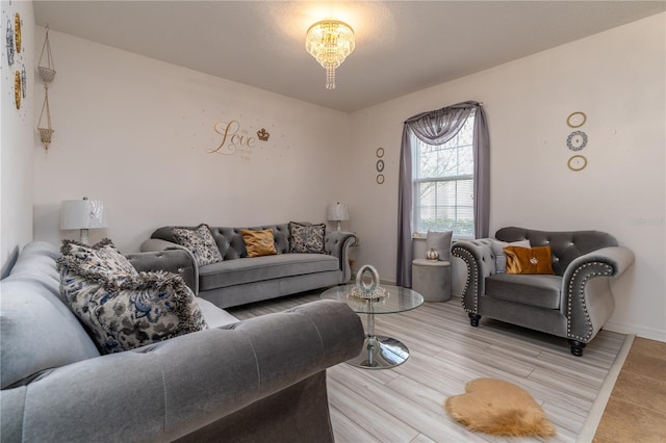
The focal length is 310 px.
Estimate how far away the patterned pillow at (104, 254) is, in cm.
118.8
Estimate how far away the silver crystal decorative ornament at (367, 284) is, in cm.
224.6
